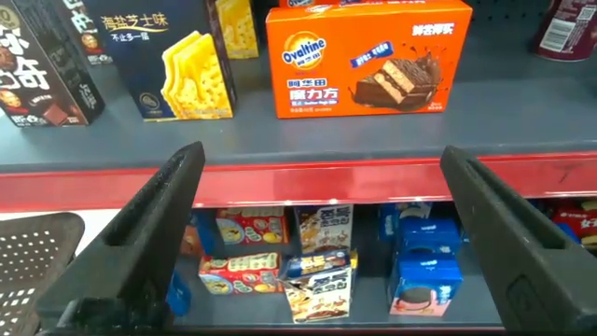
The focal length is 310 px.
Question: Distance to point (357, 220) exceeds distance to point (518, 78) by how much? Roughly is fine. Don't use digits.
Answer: thirty-three centimetres

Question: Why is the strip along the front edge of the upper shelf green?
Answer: The strip along the front edge of the upper shelf is actually red, not green.

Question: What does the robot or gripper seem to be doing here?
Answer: It seems to be reaching toward shelves of packaged snacks, perhaps to pick one up or put one in place.

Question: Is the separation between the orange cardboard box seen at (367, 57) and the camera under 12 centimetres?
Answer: no

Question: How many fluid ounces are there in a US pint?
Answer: A US pint contains 16 US fluid ounces.

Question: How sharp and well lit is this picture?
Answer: Evenly lit but a little soft

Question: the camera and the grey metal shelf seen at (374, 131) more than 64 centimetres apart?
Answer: no

